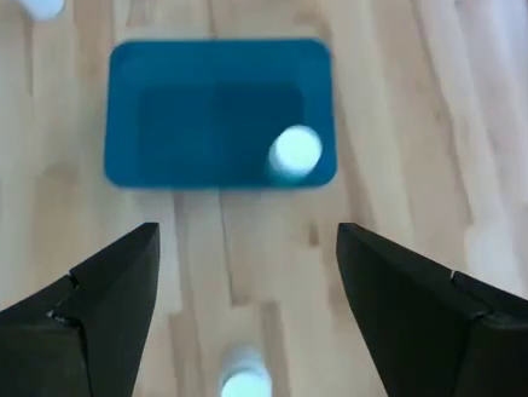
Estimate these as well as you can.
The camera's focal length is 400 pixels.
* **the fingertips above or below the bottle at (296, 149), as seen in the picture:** below
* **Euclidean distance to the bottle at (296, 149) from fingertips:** 8 in
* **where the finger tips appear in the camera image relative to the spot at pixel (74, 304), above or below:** above
